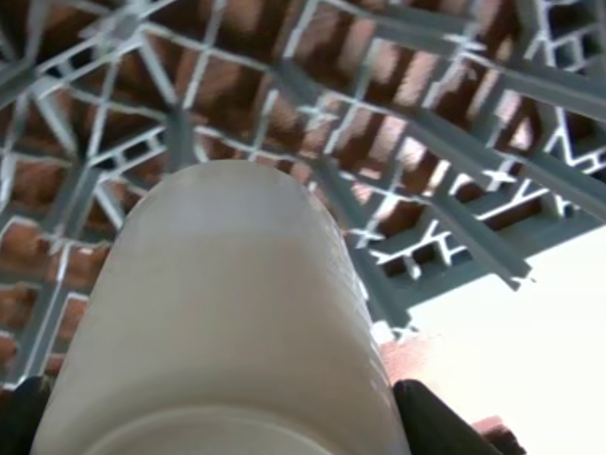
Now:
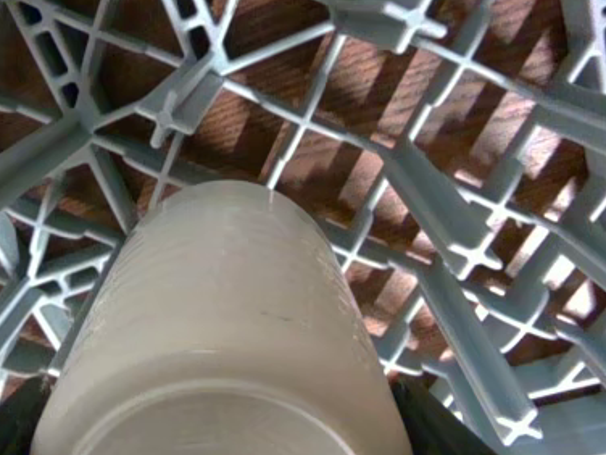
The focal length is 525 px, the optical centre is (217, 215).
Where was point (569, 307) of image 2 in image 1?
[513, 143]
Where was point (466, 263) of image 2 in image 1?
[461, 47]
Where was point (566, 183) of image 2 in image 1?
[505, 38]
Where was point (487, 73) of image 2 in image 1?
out of view
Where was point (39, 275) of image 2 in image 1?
[99, 154]
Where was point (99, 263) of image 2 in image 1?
[151, 137]
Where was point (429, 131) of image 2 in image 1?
[403, 3]
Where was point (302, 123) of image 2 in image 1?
out of view
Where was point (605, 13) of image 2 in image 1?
out of view
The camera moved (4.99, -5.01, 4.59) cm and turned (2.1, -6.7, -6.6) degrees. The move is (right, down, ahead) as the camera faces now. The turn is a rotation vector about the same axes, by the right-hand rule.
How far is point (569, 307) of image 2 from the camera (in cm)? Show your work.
Match in image 1: (513, 143)
Lens distortion: small
With the camera's turn undone = (513, 143) rotated by (-2.1, 6.7, 6.6) degrees = (605, 198)
Shift in y = 198 - 307 = -109 px
Pixels from centre = 198 - 215 = -17 px
Depth = (focal length * move down - pixels from centre * move ahead) / shift = (525 * (-5.01) - (-17) * 4.59) / (-109) = (-2630.25 - (-78.03)) / (-109) = -2552.22 / (-109) = 23.4 cm
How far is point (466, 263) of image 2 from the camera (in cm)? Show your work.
Match in image 1: (461, 47)
Lens distortion: small
With the camera's turn undone = (461, 47) rotated by (-2.1, 6.7, 6.6) degrees = (555, 92)
Shift in y = 92 - 263 = -171 px
Pixels from centre = 92 - 215 = -123 px
Depth = (focal length * move down - pixels from centre * move ahead) / shift = (525 * (-5.01) - (-123) * 4.59) / (-171) = (-2630.25 - (-564.57)) / (-171) = -2065.68 / (-171) = 12.1 cm
